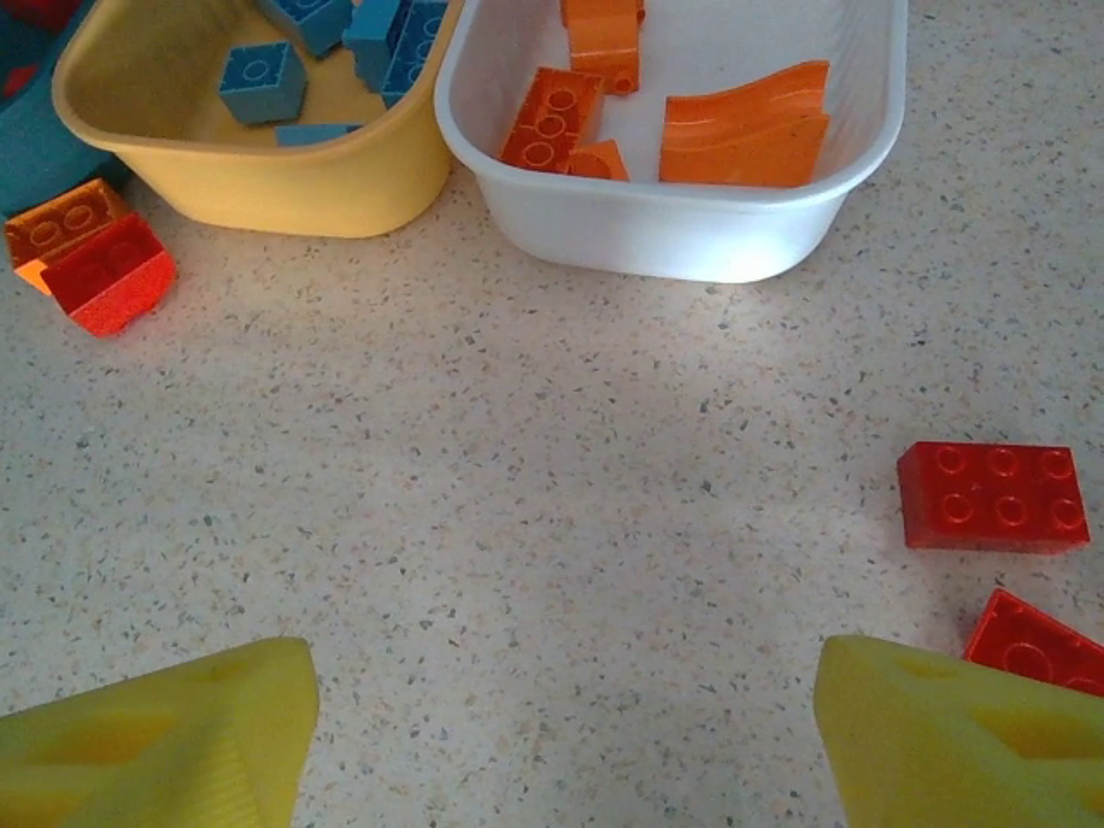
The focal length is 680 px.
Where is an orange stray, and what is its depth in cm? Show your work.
Location: (61, 221)
Edge pixels: (15, 270), (102, 181)
Span in the image = √((102 - 15)² + (270 - 181)²) = 124 px
Actual span ≈ 5.4 cm
Distance from the camera = focal length · actual span / span in the image = 680 · 5.4 / 124 = 29.6 cm
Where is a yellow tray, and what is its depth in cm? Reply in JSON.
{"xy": [259, 187], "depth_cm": 26.5}
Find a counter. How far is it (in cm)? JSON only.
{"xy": [518, 518], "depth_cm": 24.7}
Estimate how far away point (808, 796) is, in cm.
20.2
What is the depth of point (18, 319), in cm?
30.9
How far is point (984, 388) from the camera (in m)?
0.248
